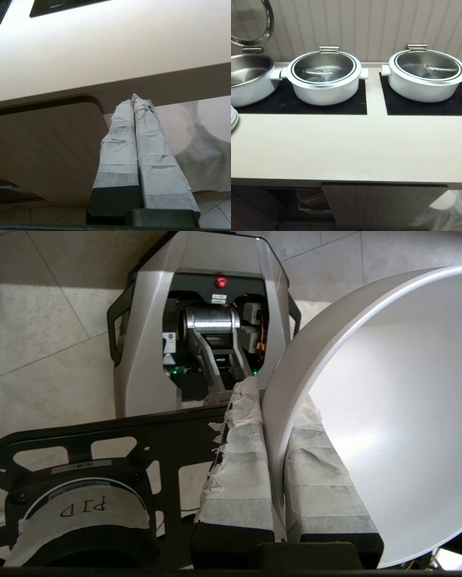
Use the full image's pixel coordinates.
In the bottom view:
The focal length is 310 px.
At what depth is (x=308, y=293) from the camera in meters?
1.208

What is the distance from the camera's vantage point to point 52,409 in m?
1.055

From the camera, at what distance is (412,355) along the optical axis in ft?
0.406

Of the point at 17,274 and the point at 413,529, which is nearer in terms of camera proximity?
the point at 413,529

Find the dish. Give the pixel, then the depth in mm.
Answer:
(415, 399), 133 mm

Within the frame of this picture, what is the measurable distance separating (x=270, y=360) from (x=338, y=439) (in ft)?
2.848

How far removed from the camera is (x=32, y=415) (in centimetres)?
104.1

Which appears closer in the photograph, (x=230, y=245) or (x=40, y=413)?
(x=230, y=245)

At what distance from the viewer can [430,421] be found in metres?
0.134

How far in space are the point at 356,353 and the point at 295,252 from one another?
1.145 metres

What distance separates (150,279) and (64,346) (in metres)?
0.396

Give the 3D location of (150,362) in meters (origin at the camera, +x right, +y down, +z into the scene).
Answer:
(-0.214, -0.111, 0.852)

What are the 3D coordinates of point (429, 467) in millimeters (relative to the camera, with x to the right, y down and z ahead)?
(89, 28, 134)

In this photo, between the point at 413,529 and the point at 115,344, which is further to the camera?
the point at 115,344

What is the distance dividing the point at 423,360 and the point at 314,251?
118.1cm

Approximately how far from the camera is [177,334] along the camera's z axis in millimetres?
900

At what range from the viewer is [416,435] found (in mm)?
136

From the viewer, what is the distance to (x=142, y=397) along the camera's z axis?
2.918 feet
